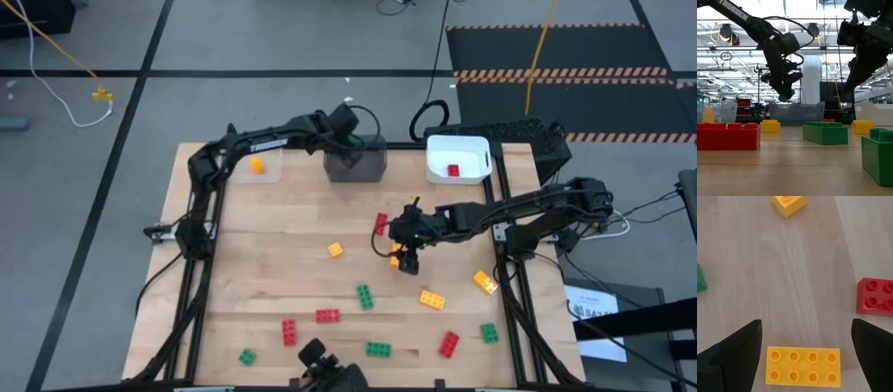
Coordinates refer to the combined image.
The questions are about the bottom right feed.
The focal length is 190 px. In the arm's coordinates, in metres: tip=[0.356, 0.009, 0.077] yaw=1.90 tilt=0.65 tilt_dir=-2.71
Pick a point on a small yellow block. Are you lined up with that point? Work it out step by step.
Small yellow block: at (788, 198)
Going straight down, the gripper lands at: (804, 337)
Error right in the image ~ -0.013 m
Error up in the image ~ 0.143 m
Image right, in the arm's axes = (cos(yaw), sin(yaw)) = (cos(1.90), sin(1.90)) = (-0.323, 0.946)
Image up, in the arm's axes = (-sin(yaw), cos(yaw)) = (-0.946, -0.323)
Move = error right * image right + error up * image up = -0.013 * (-0.323, 0.946) + 0.143 * (-0.946, -0.323) = (-0.131, -0.058) m
Target = tip + move = (0.356, 0.009) + (-0.131, -0.058) = (0.225, -0.049) m
Length of the move = sqrt((-0.131)**2 + (-0.058)**2) = 0.143 m
Lined up (within 0.02 m)? 0.143 >= 0.02, so no
